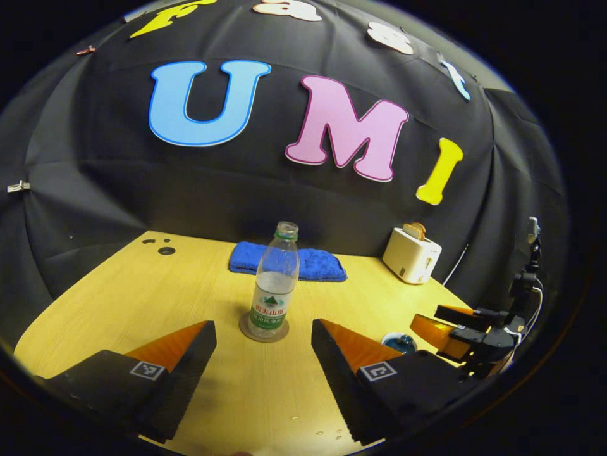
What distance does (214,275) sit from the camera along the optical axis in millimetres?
451

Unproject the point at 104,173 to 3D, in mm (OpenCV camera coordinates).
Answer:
(-646, -218, 400)

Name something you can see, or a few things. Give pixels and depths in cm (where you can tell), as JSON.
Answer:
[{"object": "clear plastic water bottle", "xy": [271, 288]}, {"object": "pale wooden counter", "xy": [145, 297], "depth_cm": 28.9}]

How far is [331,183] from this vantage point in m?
0.604

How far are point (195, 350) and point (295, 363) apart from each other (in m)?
0.244

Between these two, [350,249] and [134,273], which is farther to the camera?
[350,249]

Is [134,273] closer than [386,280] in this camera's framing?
Yes

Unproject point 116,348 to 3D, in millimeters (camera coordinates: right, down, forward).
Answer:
(-271, 215, 149)

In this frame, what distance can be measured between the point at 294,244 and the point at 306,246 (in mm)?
439

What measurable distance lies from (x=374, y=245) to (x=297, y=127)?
0.530 m

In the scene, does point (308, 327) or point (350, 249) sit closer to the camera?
point (308, 327)

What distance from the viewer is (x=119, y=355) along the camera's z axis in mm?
49

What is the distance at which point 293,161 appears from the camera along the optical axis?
54.7cm

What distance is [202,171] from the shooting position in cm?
50.6

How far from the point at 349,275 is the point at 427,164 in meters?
0.533

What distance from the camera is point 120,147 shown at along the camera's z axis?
383 mm

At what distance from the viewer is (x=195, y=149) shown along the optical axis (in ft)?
1.532

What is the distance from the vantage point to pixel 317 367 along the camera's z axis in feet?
0.851
